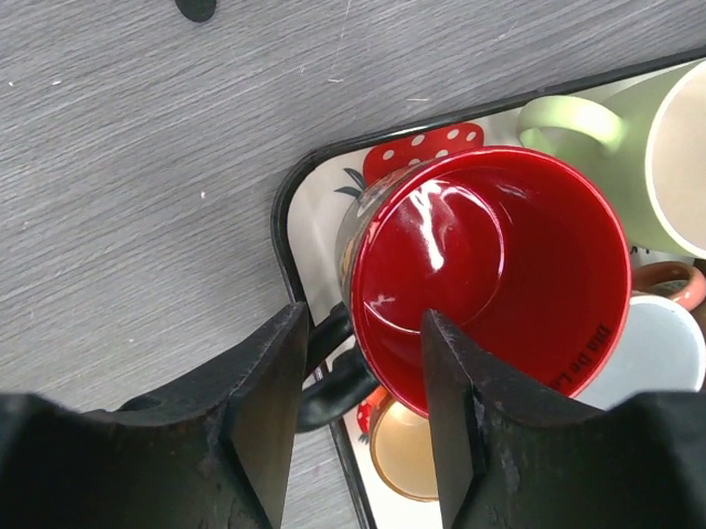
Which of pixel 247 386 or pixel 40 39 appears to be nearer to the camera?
pixel 247 386

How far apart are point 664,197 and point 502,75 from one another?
117mm

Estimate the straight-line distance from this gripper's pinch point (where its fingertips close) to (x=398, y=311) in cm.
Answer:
11.4

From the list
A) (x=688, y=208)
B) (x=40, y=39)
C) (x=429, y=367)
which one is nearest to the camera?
(x=429, y=367)

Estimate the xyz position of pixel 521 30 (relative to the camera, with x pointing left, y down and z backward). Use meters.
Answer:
(-0.096, -0.134, -0.268)

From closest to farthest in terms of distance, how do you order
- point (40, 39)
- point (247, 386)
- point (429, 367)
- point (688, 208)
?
point (247, 386), point (429, 367), point (688, 208), point (40, 39)

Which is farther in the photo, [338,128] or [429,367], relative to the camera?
[338,128]

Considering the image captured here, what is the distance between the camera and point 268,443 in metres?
0.094

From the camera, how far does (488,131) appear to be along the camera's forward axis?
26.6 cm

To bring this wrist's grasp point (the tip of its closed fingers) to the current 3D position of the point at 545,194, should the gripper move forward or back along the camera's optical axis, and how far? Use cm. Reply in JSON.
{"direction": "forward", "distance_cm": 4.1}

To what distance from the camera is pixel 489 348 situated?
0.234 meters

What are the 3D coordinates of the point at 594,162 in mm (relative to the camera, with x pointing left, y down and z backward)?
(-107, -45, -207)

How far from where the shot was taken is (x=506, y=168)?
182 millimetres

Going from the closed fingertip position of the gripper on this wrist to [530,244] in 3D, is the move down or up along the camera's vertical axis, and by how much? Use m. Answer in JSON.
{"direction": "up", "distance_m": 0.027}

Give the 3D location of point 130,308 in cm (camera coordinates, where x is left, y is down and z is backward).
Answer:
(12.4, 2.4, -26.9)

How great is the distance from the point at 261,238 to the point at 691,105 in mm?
214

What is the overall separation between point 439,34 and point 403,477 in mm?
237

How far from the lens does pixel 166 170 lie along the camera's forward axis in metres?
0.261

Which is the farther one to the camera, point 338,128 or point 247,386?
point 338,128

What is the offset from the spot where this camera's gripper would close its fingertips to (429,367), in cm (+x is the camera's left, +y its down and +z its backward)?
(-1.7, 0.8, 3.1)

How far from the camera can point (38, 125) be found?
252 millimetres

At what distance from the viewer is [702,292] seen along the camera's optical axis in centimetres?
21.8

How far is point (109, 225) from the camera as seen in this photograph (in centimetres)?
26.2

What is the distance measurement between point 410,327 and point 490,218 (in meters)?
0.073

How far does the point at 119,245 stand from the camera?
10.41 inches

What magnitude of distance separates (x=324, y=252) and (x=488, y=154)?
125mm

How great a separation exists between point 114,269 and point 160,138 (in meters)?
0.076
